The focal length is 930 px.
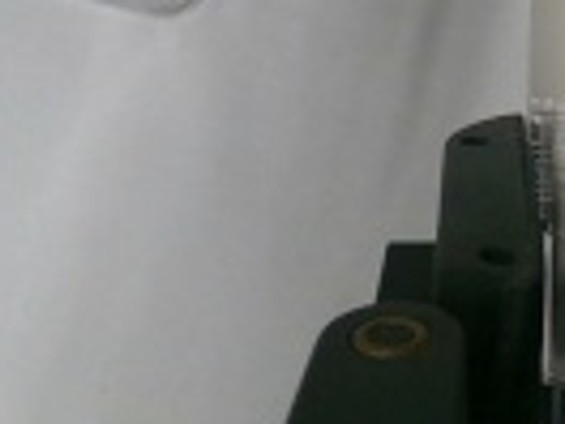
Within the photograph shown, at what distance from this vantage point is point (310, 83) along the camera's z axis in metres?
0.168

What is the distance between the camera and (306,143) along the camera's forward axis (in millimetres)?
168

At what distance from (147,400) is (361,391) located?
11.3 centimetres

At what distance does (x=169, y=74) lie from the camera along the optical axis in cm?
17.7

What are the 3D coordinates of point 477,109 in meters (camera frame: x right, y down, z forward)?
(0.034, -0.018, 0.158)

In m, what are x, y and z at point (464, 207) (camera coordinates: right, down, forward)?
(0.017, 0.000, 0.086)

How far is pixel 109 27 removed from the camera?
182 mm

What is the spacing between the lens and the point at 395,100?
0.163m

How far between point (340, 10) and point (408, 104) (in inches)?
0.84

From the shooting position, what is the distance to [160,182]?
0.176 meters

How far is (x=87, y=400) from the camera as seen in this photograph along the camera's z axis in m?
0.178

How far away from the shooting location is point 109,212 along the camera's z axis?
0.587 feet

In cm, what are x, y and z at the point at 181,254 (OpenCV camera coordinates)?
(-1.7, 0.7, 17.4)

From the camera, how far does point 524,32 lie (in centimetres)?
15.6

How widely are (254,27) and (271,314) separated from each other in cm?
5.1

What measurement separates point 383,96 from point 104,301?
0.062 metres

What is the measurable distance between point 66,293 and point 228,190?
35 millimetres

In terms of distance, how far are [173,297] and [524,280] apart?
0.105 m
